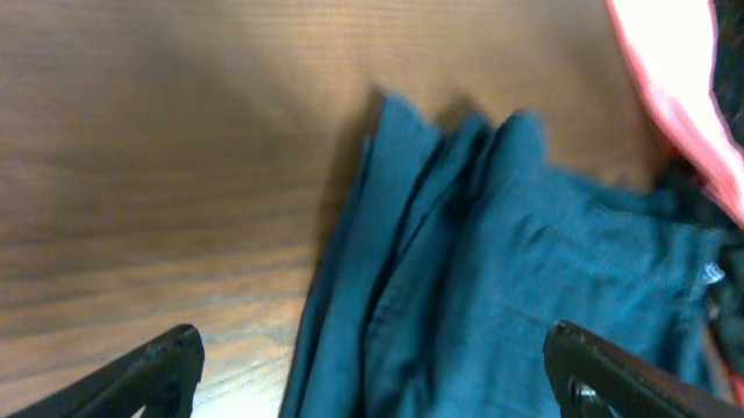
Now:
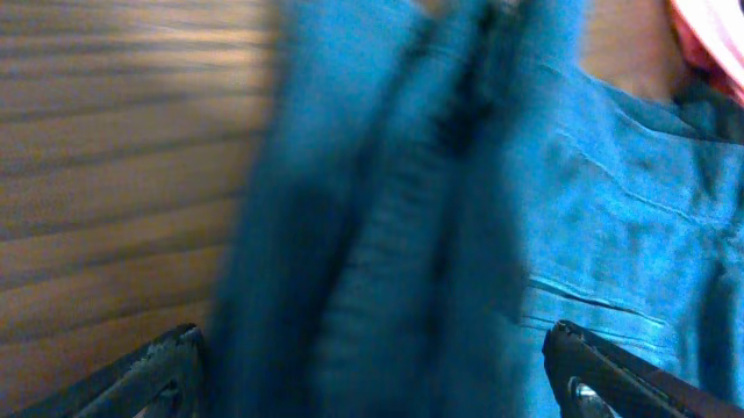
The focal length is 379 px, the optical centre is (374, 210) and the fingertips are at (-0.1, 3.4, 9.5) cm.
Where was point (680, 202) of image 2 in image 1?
[640, 265]
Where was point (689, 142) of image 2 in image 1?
[651, 220]
